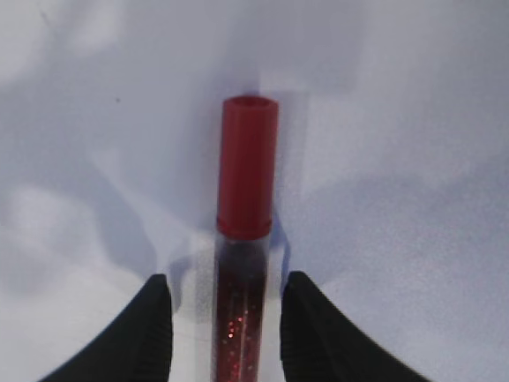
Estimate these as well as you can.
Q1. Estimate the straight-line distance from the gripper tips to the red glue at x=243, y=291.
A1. About 12 mm.

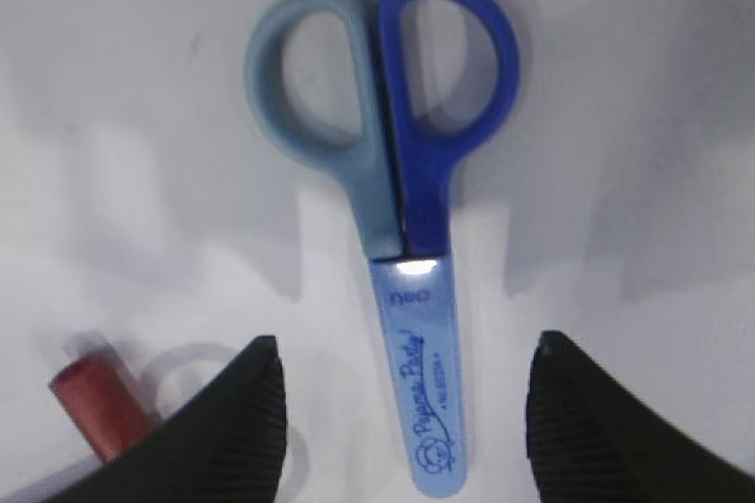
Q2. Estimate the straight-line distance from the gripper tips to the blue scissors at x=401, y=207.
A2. About 30 mm.

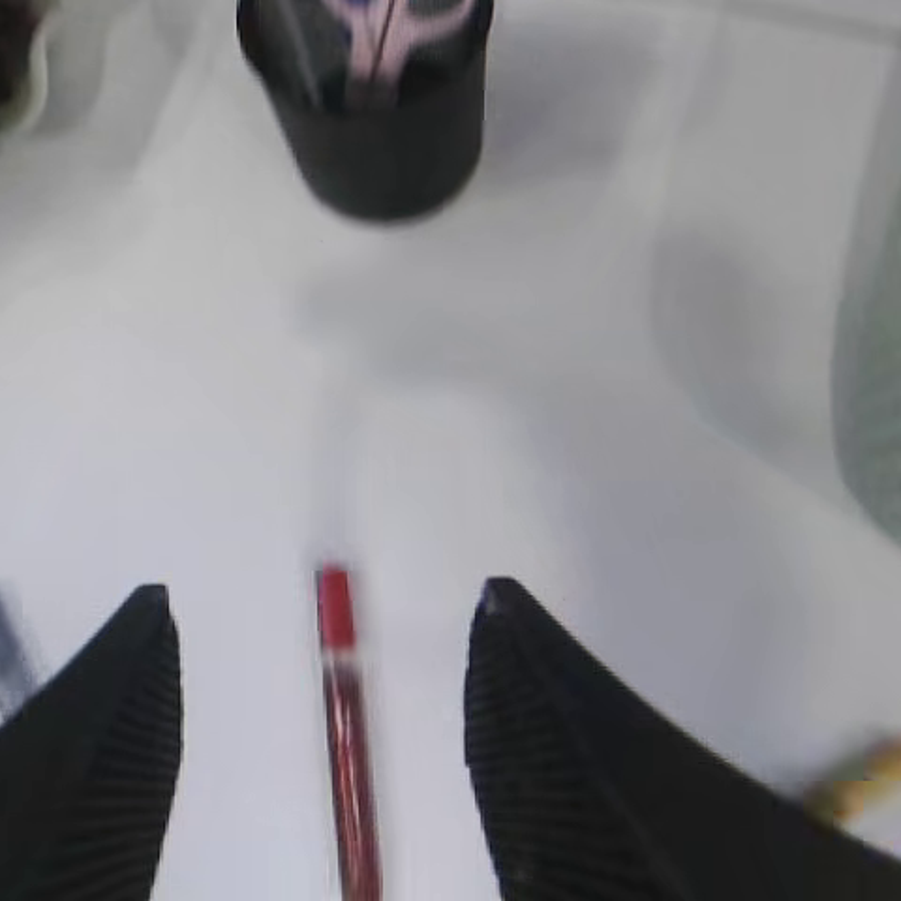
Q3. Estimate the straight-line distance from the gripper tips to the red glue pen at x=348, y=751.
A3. About 240 mm.

